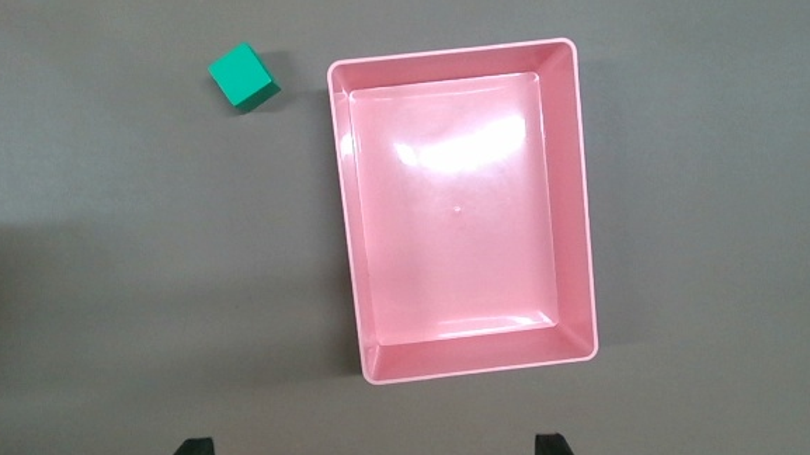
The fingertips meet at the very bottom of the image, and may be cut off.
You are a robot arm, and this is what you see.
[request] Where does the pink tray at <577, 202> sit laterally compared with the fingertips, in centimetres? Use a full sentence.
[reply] Lining my fingers up with the pink tray at <577, 202> takes a sideways move of 18.5 cm right.
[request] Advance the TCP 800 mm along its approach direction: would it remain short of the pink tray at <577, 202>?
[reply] No.
